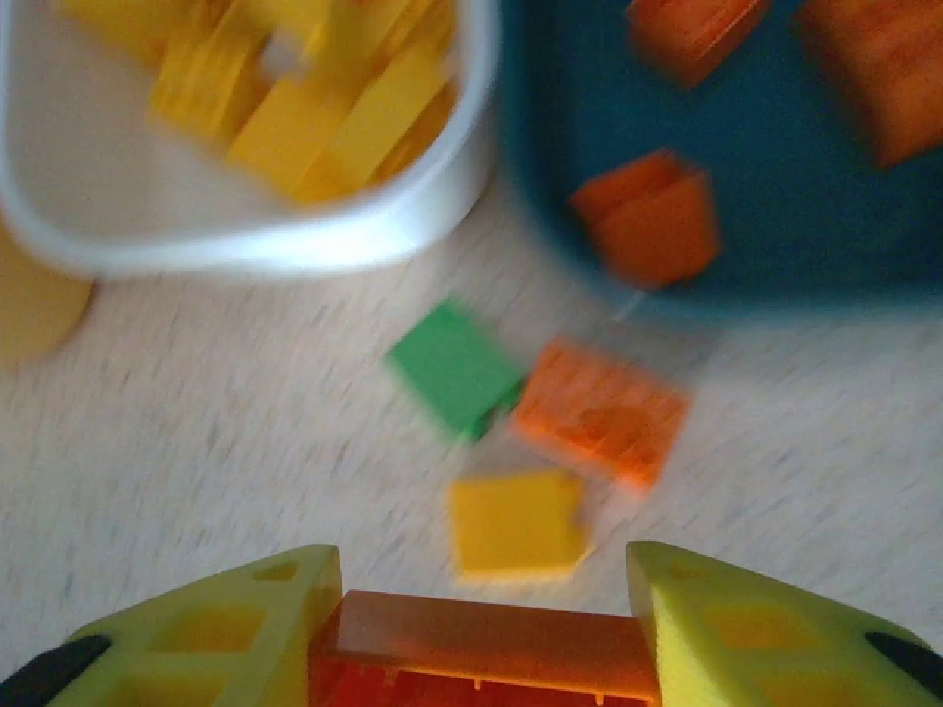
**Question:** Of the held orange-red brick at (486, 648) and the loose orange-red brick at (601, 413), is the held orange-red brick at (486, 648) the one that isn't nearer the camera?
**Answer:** no

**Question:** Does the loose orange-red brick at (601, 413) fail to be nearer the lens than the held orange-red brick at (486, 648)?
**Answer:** yes

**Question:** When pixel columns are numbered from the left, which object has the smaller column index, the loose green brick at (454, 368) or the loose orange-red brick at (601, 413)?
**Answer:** the loose green brick

